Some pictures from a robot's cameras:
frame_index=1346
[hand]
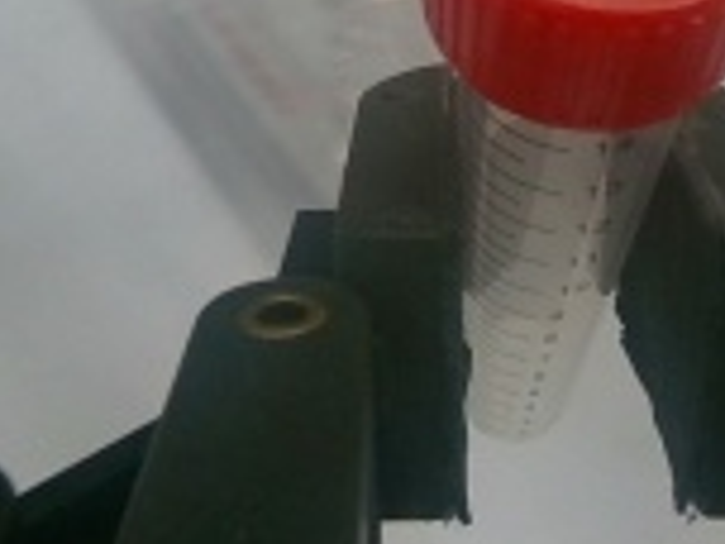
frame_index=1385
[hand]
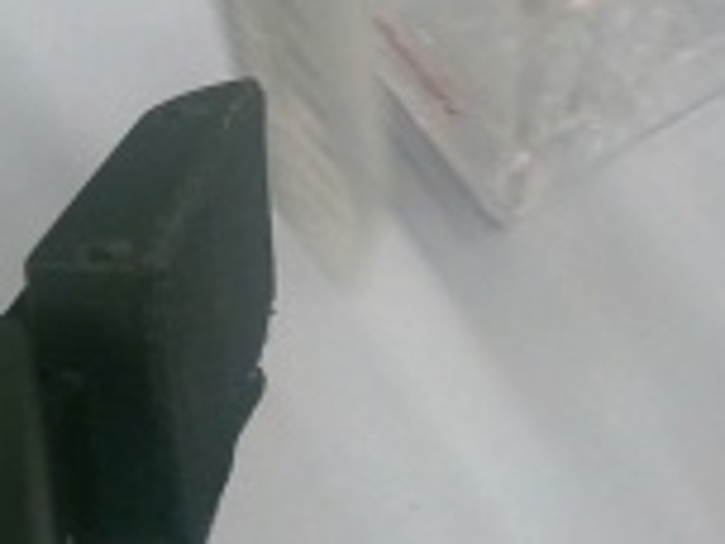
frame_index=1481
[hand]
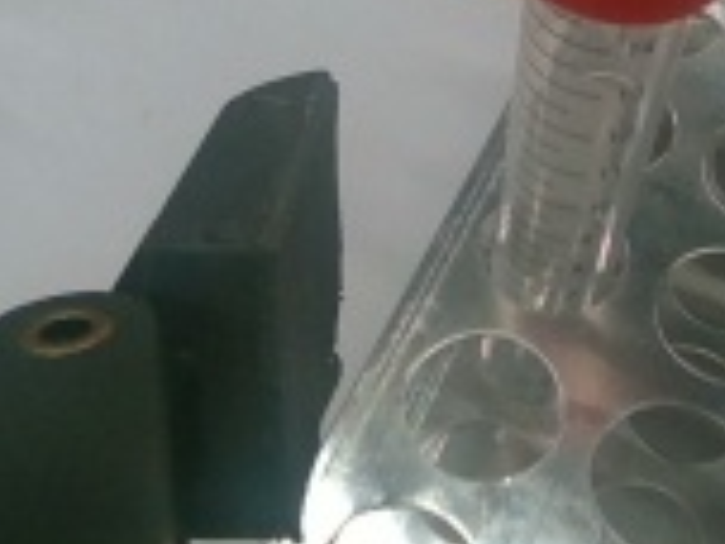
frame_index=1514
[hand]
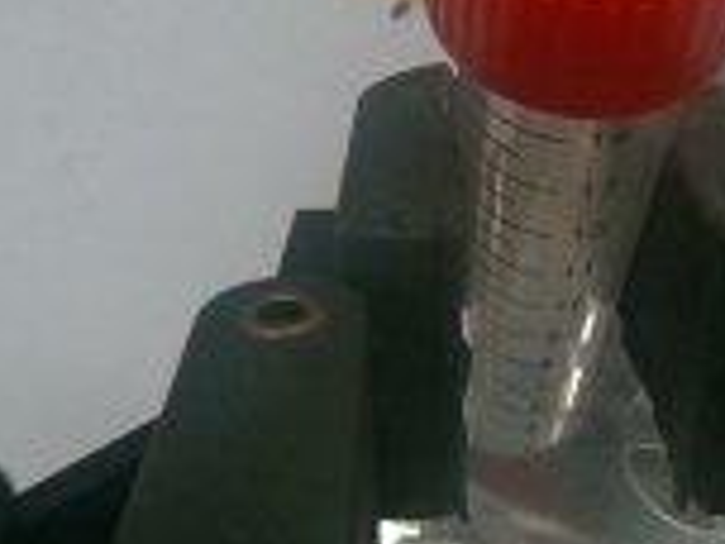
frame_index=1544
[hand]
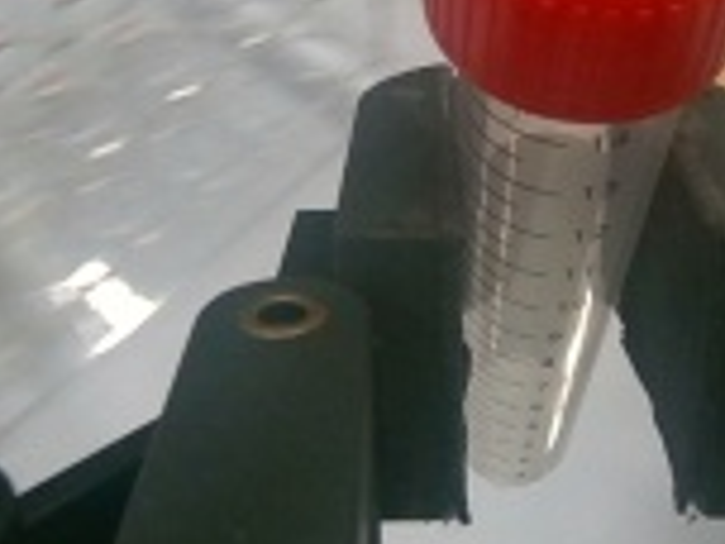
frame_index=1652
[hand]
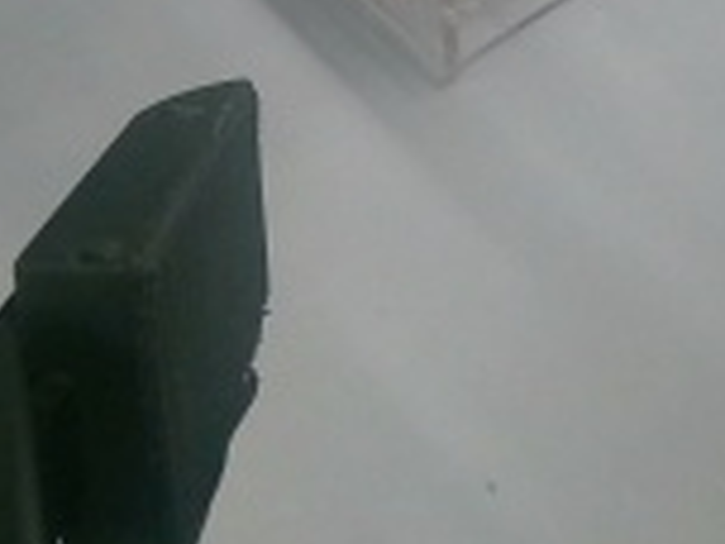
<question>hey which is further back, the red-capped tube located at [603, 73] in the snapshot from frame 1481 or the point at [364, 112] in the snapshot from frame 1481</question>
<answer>The point at [364, 112] in the snapshot from frame 1481.</answer>
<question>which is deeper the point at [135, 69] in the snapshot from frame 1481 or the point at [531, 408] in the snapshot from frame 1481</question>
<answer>The point at [135, 69] in the snapshot from frame 1481.</answer>
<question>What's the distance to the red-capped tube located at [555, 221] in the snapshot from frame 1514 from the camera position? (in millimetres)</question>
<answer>~79 mm.</answer>
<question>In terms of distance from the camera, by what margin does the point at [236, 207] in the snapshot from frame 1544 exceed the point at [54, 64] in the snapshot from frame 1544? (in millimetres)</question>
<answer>~57 mm.</answer>
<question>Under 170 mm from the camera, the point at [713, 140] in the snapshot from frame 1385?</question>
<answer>Nope.</answer>
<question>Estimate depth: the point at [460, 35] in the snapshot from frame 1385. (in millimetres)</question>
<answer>~192 mm.</answer>
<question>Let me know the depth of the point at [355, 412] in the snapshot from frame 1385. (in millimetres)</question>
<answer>~211 mm.</answer>
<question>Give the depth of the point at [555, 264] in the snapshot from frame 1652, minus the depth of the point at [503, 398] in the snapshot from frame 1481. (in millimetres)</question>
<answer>93 mm.</answer>
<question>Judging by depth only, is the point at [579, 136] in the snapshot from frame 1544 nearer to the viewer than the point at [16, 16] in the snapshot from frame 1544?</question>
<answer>Yep.</answer>
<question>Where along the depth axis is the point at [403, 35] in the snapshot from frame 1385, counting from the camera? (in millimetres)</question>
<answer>~220 mm.</answer>
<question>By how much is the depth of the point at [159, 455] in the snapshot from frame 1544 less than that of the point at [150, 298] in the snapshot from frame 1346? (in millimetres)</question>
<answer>166 mm.</answer>
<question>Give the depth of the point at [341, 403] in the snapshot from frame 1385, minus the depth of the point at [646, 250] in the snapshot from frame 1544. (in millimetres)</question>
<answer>122 mm.</answer>
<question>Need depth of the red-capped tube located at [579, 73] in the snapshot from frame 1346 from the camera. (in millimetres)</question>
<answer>~58 mm.</answer>
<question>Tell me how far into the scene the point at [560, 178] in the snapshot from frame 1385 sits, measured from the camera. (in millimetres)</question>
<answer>~229 mm.</answer>
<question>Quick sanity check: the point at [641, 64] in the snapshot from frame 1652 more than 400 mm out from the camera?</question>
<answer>Nope.</answer>
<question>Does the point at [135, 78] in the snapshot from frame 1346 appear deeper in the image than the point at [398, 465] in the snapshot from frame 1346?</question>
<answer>Yep.</answer>
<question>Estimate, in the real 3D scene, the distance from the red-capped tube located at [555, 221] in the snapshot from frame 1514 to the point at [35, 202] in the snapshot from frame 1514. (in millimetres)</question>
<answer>~169 mm.</answer>
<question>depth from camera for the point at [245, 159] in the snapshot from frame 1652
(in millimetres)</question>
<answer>~99 mm.</answer>
